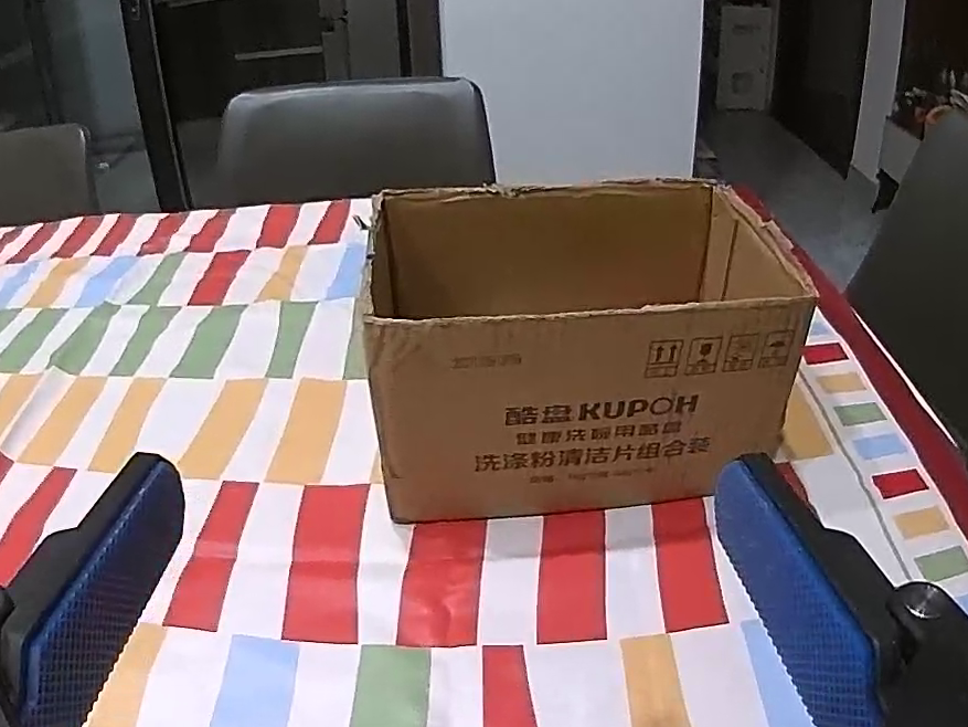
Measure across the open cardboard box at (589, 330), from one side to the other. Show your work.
Real size ≈ 20.3 cm
Edge pixels: (583, 183), (598, 509)
Size in the image = √((598 − 583)² + (509 − 183)²) = 326 px
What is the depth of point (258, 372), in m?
0.515
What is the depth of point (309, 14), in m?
3.274
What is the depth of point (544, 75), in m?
1.458
